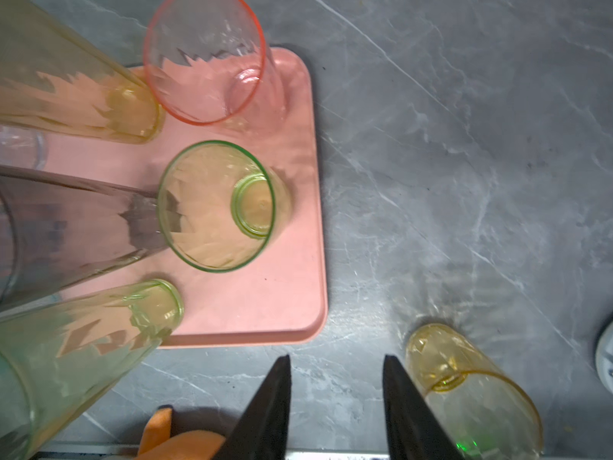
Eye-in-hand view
In the camera view, which side of the smoke-grey tumbler at (50, 222), left or right, faces away from the gripper? left
If this photo were rotated 90 degrees clockwise, would the smoke-grey tumbler at (50, 222) end up nearer the top or bottom? top
During a left-to-right gripper sweep in the camera's view, is the tall green tumbler at (50, 358) reached after or before the gripper's present spot? before
